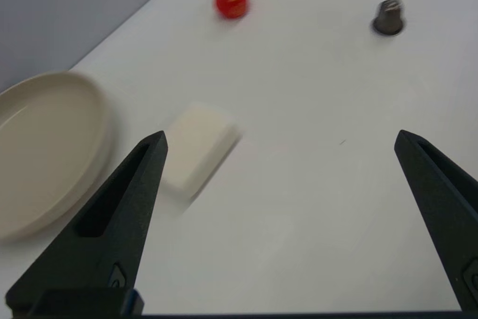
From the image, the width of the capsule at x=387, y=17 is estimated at 3.0 cm.
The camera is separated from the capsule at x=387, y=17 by 31.9 cm.
